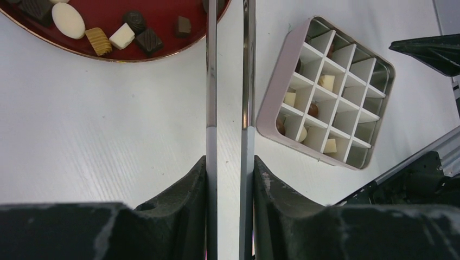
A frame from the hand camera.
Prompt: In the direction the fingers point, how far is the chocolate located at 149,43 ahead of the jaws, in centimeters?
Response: 18.5 centimeters.

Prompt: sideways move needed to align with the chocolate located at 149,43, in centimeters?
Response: 10.0 centimeters left.

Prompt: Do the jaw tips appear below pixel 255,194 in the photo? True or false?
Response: False.

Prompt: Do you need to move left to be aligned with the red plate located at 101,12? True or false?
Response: True.

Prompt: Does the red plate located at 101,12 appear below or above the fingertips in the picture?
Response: Above.

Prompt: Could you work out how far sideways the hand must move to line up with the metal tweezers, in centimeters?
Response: 0.9 centimeters right.

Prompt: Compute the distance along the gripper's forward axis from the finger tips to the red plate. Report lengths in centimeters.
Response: 21.1 centimeters.

